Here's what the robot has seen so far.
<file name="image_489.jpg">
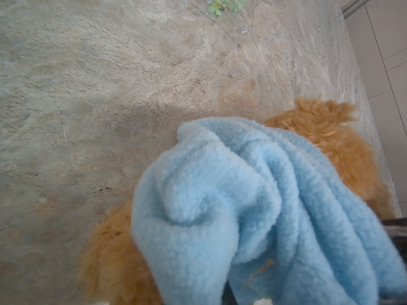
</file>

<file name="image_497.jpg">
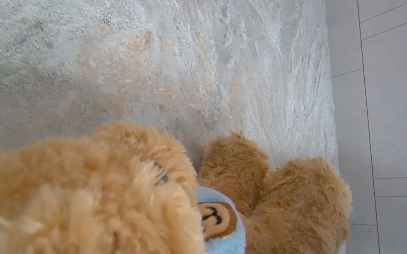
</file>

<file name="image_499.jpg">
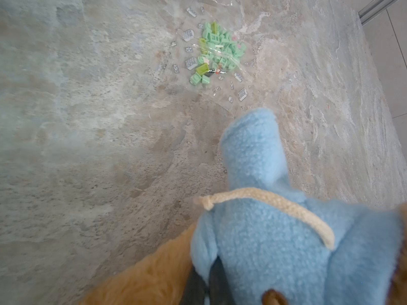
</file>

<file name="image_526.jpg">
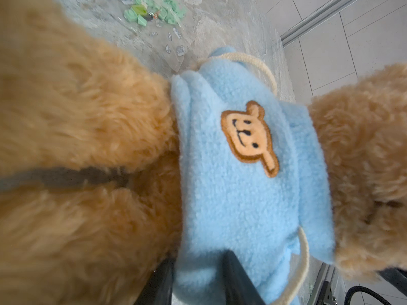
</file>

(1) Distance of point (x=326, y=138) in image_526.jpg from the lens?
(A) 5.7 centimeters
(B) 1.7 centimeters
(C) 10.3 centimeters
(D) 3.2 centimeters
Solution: C
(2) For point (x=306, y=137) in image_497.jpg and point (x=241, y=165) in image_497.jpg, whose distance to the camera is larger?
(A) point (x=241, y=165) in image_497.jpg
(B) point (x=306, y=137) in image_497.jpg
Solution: B
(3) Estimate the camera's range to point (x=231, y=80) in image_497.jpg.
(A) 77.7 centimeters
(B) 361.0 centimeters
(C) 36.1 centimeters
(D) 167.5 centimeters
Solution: C
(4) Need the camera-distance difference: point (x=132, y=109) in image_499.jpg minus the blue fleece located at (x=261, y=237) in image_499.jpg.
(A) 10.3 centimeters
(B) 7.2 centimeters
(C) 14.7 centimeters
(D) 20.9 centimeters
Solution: B
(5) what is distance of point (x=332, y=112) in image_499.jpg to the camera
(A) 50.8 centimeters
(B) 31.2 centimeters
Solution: B
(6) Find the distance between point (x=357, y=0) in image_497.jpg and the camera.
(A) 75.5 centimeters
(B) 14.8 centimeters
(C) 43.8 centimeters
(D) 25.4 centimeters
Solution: A
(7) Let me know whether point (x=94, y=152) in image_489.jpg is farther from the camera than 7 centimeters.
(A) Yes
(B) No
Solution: A
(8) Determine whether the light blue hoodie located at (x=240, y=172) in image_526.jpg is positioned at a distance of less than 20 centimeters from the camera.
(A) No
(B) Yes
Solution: B
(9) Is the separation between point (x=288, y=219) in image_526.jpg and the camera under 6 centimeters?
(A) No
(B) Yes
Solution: A
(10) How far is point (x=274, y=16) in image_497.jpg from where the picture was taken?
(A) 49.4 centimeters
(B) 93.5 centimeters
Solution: A
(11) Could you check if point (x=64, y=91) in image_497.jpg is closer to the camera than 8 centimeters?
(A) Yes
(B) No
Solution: B
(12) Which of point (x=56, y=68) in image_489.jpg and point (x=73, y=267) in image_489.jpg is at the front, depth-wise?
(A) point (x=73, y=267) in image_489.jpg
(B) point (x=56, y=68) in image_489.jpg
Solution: A
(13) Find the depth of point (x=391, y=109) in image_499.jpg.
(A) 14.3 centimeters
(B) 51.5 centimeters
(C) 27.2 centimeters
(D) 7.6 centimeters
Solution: B
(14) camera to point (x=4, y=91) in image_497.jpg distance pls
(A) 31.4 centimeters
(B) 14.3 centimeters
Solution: B
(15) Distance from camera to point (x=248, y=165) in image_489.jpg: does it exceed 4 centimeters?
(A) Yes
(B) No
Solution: A
